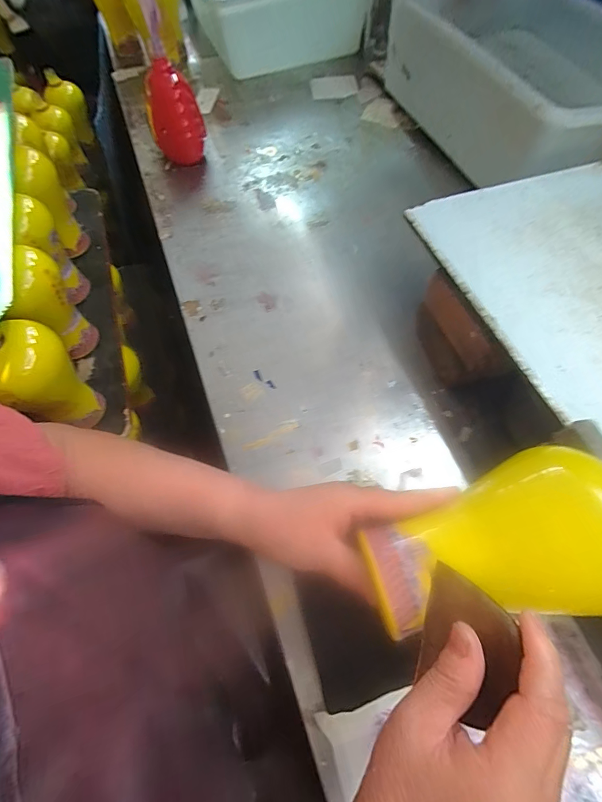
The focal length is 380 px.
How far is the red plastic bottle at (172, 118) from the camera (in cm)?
69.4
